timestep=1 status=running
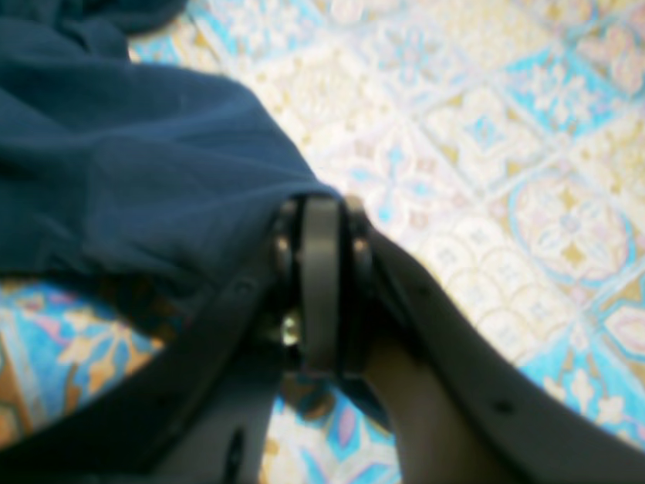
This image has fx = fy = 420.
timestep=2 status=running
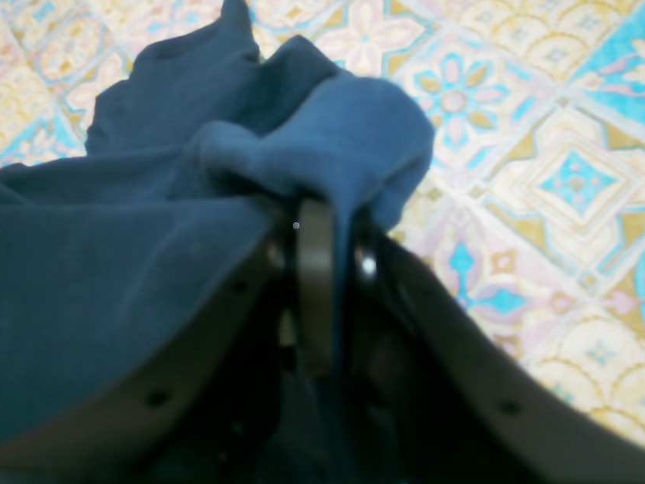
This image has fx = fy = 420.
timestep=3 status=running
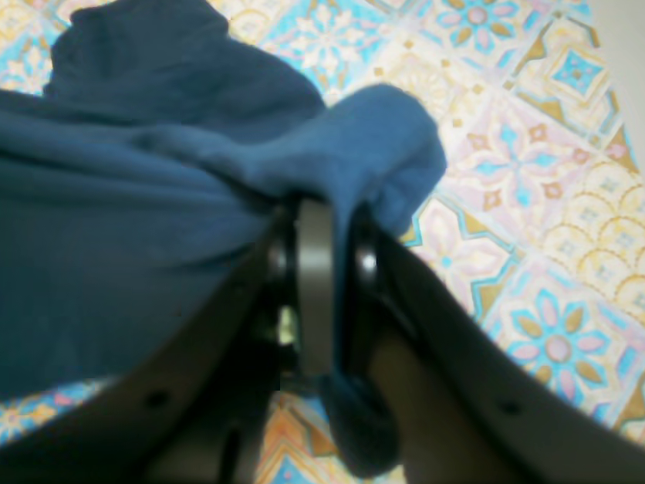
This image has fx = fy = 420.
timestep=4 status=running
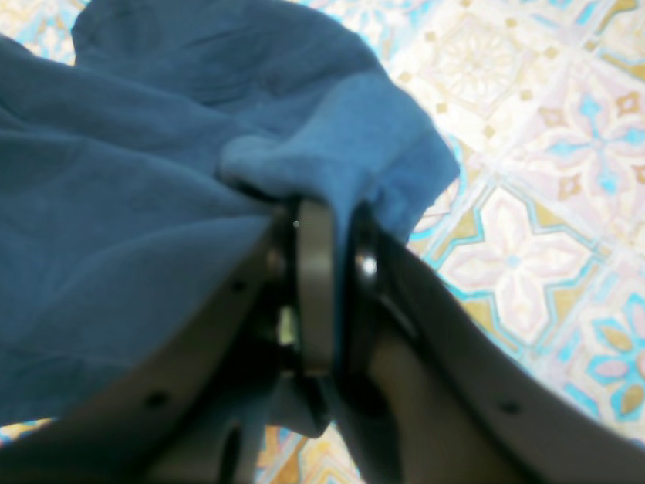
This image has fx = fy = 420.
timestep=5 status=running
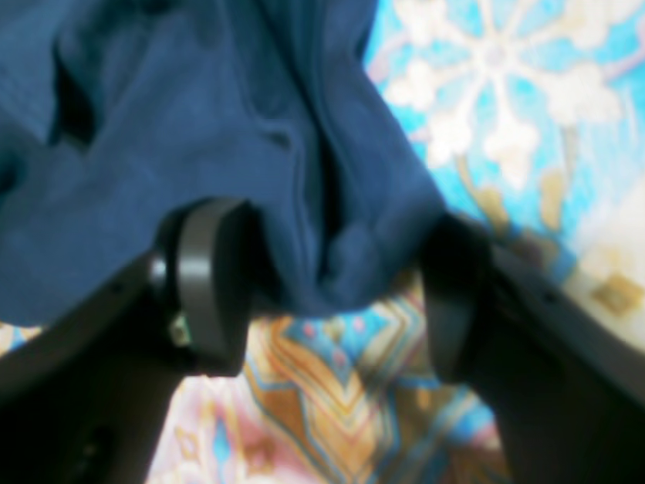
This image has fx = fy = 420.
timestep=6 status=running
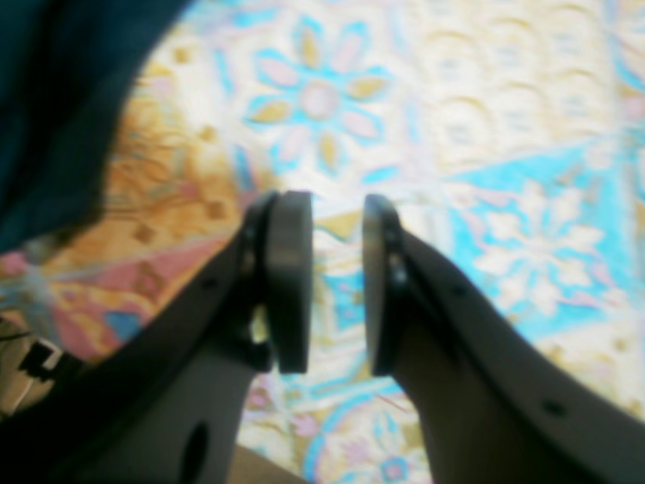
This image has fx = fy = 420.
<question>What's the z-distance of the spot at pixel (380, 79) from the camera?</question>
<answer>192 millimetres.</answer>
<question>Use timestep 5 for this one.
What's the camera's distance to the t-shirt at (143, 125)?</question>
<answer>That's 158 millimetres.</answer>
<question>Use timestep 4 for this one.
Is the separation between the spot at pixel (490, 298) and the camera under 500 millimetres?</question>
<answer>yes</answer>
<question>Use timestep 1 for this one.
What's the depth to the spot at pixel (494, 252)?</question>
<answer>Approximately 268 millimetres.</answer>
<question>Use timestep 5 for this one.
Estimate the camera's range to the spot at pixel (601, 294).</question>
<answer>I'd say 97 millimetres.</answer>
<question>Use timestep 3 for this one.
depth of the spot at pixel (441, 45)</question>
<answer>That's 341 millimetres.</answer>
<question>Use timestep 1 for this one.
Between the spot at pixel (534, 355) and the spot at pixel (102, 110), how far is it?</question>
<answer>approx 268 millimetres</answer>
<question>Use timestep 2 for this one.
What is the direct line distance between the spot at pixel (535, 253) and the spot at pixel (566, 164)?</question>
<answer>Around 56 millimetres.</answer>
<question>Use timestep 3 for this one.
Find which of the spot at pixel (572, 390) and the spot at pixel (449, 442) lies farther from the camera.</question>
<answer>That's the spot at pixel (572, 390).</answer>
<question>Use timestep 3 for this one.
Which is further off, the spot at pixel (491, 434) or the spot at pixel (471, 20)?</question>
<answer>Probably the spot at pixel (471, 20).</answer>
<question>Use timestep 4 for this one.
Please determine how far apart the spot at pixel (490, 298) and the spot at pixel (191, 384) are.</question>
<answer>Looks like 225 millimetres.</answer>
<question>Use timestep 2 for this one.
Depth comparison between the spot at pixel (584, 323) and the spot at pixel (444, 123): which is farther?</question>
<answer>The spot at pixel (444, 123) is farther.</answer>
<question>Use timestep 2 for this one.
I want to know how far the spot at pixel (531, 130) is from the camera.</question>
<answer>Somewhere near 250 millimetres.</answer>
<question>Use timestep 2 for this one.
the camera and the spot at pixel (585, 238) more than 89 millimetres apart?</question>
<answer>yes</answer>
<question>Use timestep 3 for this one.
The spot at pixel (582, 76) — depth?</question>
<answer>The depth is 326 millimetres.</answer>
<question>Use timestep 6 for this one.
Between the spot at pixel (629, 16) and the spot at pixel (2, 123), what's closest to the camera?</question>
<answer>The spot at pixel (2, 123) is nearer the lens.</answer>
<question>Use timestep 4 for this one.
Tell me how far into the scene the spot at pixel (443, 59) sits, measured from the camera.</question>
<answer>Estimated at 286 millimetres.</answer>
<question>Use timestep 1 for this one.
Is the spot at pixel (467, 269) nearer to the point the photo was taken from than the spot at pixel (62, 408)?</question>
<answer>no</answer>
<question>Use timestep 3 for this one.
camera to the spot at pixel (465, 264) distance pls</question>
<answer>I'd estimate 295 millimetres.</answer>
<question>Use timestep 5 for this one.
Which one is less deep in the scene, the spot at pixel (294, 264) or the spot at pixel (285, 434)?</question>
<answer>The spot at pixel (294, 264), by the look of it.</answer>
